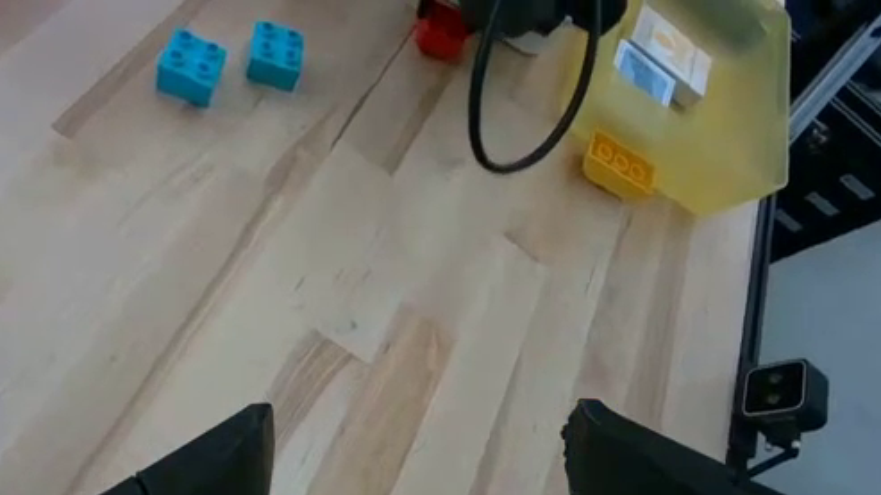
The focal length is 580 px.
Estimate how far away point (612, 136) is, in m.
0.463
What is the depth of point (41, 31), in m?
0.329
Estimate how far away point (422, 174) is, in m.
0.404
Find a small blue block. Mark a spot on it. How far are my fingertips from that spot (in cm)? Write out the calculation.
Where the fingertips would meet: at (419, 424), depth ≈ 11.0 cm
Small blue block: at (192, 59), depth ≈ 33.8 cm
Forward = object depth - fingertip depth = 33.8 - 11.0 = 22.8 cm
Right of the fingertips ≈ -11.2 cm
Down from the fingertips ≈ -17.4 cm
Distance = √(forward² + right² + down²) = √(22.8² + (-11.2)² + (-17.4)²) = 30.8 cm
